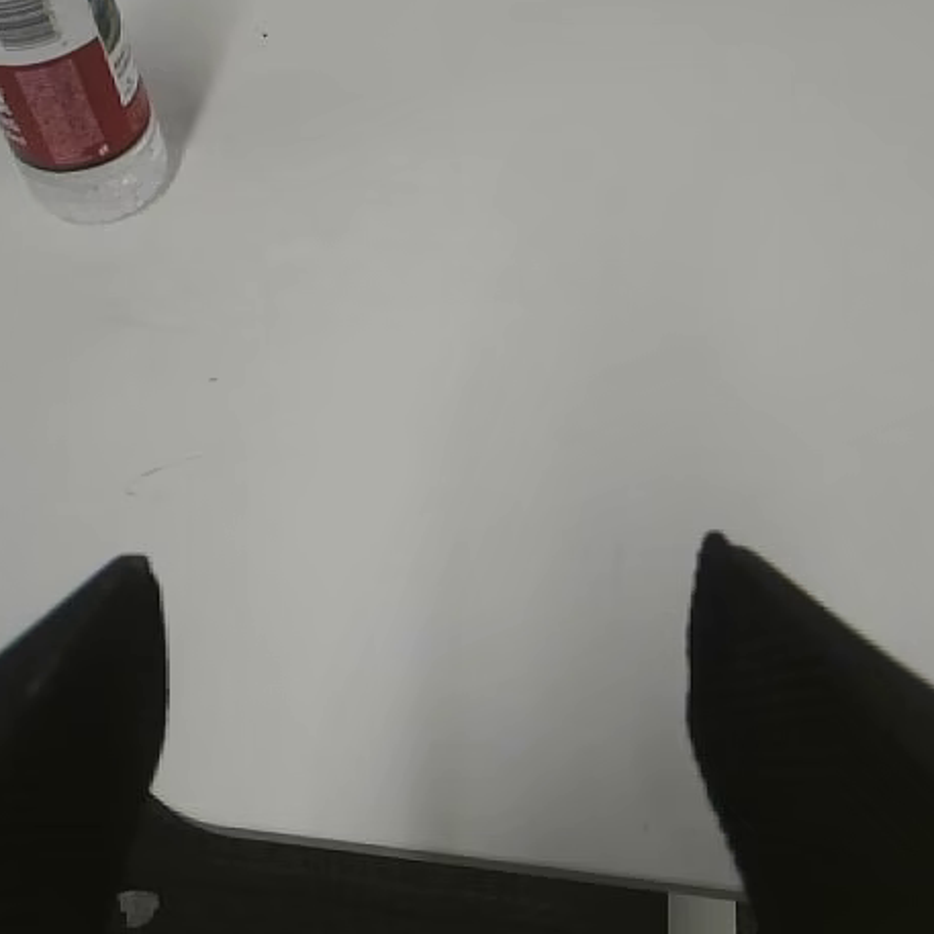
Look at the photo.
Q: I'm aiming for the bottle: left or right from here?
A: left
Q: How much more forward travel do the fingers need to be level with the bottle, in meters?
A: about 0.308 metres
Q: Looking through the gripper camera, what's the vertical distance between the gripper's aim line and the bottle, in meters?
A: up 0.026 metres
